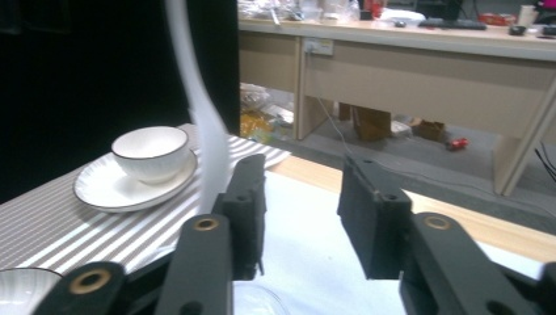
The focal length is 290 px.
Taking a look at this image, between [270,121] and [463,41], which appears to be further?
[270,121]

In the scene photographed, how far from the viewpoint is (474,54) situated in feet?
4.12

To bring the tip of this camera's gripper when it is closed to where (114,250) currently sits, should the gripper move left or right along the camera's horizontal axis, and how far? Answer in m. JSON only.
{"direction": "left", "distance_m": 0.215}

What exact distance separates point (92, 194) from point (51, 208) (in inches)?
2.55

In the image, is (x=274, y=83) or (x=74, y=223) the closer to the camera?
(x=74, y=223)

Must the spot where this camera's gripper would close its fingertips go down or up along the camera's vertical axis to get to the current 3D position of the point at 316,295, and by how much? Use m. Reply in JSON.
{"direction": "down", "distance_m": 0.141}

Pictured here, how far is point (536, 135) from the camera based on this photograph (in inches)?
50.25

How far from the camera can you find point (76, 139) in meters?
0.84

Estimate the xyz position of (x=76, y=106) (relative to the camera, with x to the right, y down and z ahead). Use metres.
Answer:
(-0.584, -0.148, 0.820)

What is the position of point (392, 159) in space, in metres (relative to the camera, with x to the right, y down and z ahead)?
(0.715, 0.009, 1.776)

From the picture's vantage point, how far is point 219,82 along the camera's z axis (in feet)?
4.60

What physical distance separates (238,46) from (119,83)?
0.69m

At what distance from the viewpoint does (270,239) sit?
37.1 centimetres

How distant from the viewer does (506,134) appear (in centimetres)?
135.4

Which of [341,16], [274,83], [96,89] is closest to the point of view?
[96,89]

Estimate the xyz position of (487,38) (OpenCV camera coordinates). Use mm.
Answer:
(896, -511, 1212)

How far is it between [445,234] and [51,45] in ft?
3.17

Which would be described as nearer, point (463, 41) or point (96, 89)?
point (96, 89)

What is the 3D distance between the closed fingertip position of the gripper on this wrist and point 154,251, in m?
0.31

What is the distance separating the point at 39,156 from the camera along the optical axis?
0.77m

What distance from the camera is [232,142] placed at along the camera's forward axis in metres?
0.63

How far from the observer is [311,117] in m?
2.02

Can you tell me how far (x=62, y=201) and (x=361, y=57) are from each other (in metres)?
1.45

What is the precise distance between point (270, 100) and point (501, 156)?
1.63 meters

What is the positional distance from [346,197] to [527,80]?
155.2 cm

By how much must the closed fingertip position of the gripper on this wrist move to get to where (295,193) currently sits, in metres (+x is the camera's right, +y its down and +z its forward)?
(0.019, 0.049, 0.338)

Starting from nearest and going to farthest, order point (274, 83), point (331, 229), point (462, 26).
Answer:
point (331, 229), point (462, 26), point (274, 83)
